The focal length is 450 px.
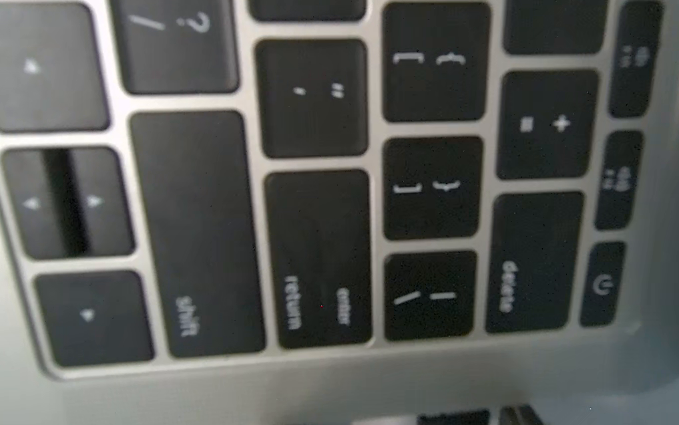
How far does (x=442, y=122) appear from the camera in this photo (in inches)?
2.63

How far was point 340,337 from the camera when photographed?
0.265 feet

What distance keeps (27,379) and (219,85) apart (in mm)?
56

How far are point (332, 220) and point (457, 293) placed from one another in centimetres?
2.5

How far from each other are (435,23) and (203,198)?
42mm

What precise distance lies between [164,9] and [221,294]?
4.1 cm

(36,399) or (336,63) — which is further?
(36,399)

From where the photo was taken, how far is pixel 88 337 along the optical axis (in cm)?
8.0

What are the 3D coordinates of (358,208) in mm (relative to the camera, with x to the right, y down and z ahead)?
(3, -1, 72)

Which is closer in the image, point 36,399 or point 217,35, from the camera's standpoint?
point 217,35

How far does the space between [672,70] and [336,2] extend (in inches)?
2.10

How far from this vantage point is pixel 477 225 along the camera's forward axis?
0.074 metres

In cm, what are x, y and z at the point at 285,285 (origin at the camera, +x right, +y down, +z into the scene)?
(-0.8, 1.1, 7.7)

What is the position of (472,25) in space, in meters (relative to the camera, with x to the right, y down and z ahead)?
(0.019, -0.025, 0.062)

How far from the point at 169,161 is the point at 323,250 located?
1.03 inches

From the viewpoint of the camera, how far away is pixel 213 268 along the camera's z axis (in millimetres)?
75

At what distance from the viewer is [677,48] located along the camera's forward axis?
63mm

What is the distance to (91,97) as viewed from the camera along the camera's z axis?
65 mm

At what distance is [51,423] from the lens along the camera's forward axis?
86mm

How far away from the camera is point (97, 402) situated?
85 millimetres
